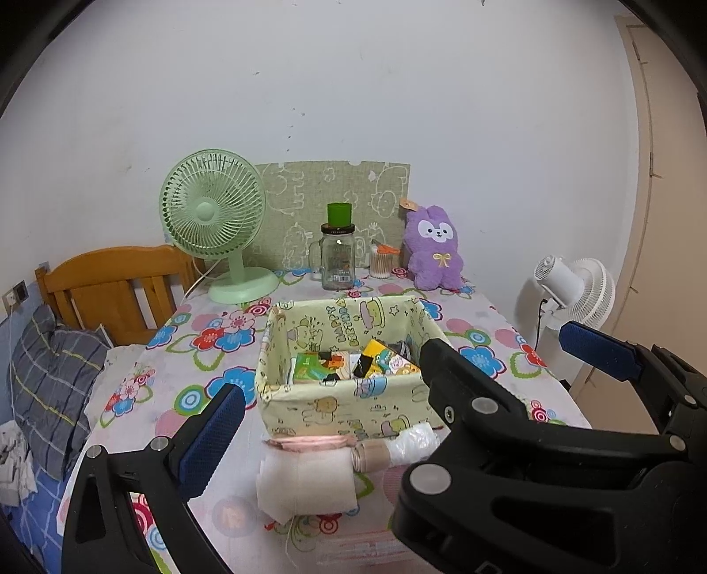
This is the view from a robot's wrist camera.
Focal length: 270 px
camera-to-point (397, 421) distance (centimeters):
25.9
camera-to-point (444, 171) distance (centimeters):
62.0
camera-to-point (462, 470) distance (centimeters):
4.6
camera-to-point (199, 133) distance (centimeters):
50.0
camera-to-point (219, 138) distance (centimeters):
51.8
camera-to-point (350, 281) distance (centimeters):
59.1
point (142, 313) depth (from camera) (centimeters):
71.2
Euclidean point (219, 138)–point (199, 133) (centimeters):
6.3
